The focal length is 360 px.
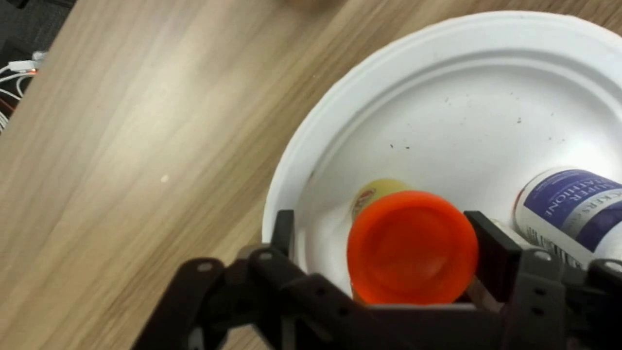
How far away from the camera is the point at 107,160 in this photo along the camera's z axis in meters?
0.18

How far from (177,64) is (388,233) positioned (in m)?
0.12

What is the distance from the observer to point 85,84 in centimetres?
16.8

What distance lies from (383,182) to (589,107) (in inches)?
4.21

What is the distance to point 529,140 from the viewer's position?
0.601 feet

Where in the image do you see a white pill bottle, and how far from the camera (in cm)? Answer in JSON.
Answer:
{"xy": [568, 214], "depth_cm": 14.8}

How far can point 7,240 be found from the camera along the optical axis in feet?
0.63

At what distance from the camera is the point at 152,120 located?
0.17 metres

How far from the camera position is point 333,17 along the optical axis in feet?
0.53

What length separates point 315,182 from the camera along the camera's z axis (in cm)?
17.8

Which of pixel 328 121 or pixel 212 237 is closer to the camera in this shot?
pixel 328 121

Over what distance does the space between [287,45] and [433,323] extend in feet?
0.43

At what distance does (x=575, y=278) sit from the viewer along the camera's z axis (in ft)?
0.38

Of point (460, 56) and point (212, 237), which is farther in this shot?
point (212, 237)

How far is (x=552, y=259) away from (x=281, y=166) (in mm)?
108

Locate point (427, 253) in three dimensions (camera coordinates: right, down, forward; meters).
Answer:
(0.044, 0.030, 0.137)

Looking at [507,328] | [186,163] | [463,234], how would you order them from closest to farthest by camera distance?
[507,328]
[463,234]
[186,163]

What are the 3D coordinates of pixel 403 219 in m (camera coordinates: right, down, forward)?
(0.034, 0.016, 0.134)
